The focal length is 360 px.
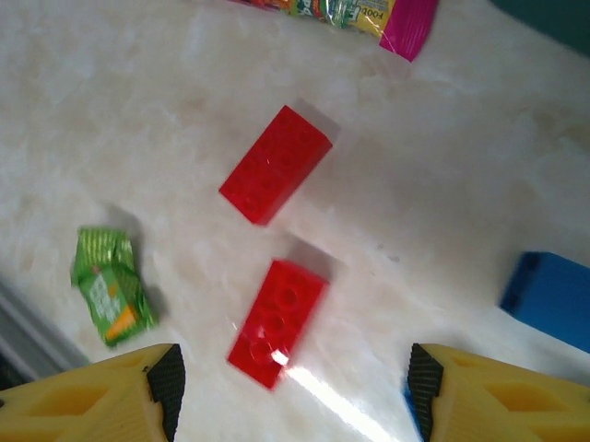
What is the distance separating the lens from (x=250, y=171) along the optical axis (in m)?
0.21

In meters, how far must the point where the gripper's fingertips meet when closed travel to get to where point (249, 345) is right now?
0.11

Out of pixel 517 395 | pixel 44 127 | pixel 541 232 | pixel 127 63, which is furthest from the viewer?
pixel 44 127

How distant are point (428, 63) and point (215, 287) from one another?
18.2 cm

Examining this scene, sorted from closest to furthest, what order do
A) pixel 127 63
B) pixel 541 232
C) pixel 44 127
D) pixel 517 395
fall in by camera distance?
pixel 517 395 < pixel 541 232 < pixel 127 63 < pixel 44 127

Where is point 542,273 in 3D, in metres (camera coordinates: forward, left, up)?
(0.150, -0.104, -0.021)

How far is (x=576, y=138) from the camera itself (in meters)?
0.18

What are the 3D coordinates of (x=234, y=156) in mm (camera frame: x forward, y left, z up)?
(232, 39, 44)

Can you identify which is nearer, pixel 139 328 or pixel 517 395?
pixel 517 395

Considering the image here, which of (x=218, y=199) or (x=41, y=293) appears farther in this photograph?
(x=41, y=293)

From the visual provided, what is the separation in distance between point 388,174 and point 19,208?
28.4 centimetres

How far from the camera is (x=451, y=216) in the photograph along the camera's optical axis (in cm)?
19.1

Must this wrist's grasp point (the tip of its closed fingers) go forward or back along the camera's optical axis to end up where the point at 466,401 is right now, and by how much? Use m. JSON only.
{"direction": "back", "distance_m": 0.028}

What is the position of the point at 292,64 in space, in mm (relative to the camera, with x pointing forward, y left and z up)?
(224, 2, 99)

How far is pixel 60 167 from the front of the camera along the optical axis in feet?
0.90

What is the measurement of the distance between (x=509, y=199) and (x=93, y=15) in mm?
317

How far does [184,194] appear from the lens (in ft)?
0.79

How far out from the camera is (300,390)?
0.686 ft

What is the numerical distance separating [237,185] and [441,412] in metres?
0.16

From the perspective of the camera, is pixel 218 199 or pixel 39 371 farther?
pixel 39 371

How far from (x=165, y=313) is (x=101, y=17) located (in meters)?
0.23

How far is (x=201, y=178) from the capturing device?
0.24 meters

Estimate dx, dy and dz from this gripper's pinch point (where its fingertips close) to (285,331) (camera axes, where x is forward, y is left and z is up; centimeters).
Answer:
(9.8, 0.6, -2.1)

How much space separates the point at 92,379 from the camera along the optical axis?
0.230ft

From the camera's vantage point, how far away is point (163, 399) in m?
0.08

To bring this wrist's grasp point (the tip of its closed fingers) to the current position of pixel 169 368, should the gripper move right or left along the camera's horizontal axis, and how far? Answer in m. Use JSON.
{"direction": "left", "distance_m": 0.030}

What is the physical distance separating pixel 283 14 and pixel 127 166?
147mm
